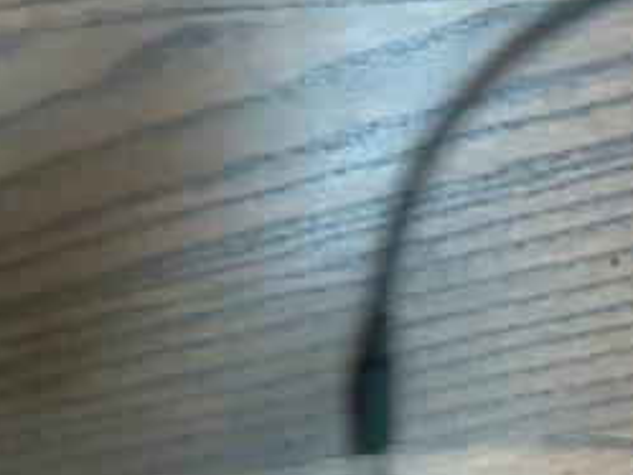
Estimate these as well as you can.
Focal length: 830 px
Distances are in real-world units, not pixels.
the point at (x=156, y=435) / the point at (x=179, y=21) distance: 10.9 cm
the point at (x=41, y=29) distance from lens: 21.1 cm
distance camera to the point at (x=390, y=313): 22.6 cm
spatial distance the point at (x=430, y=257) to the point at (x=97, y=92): 9.7 cm
